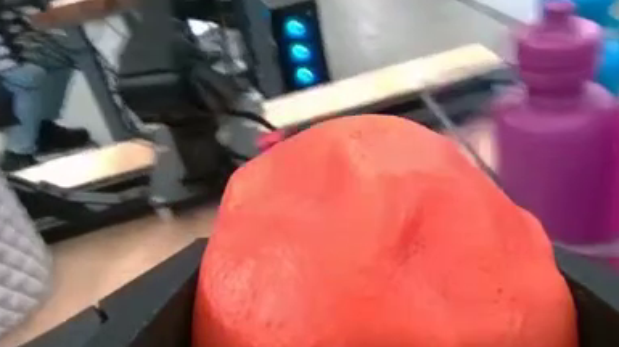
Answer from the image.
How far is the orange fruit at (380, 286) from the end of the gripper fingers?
About 0.04 m.

